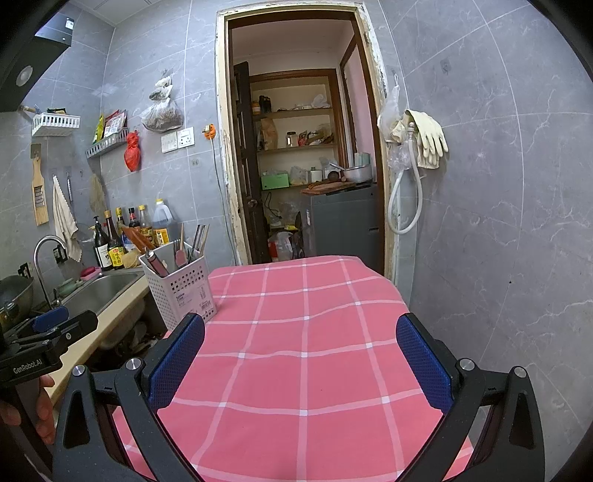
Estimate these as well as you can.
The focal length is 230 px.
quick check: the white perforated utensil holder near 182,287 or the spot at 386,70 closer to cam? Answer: the white perforated utensil holder near 182,287
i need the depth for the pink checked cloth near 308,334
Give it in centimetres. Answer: 37.2 cm
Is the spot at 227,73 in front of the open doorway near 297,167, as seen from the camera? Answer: yep
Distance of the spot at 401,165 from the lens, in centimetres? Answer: 78.6 cm
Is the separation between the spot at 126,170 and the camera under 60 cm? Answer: nope
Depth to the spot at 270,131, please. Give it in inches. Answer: 78.9 in
